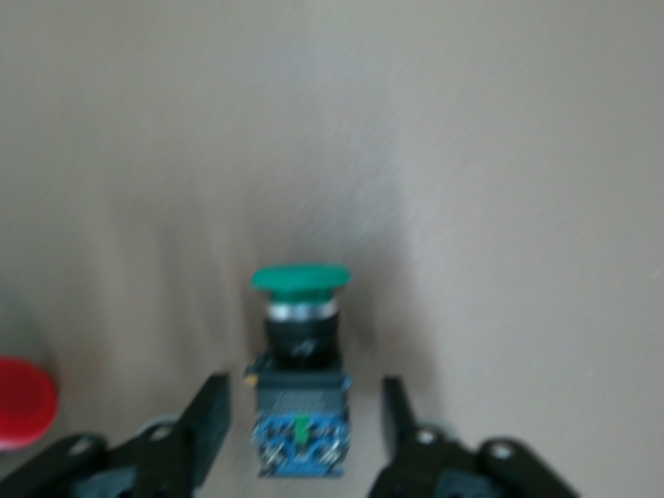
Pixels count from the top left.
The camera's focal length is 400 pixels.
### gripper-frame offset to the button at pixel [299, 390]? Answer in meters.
About 0.002 m to the left, 0.009 m up and 0.013 m back.

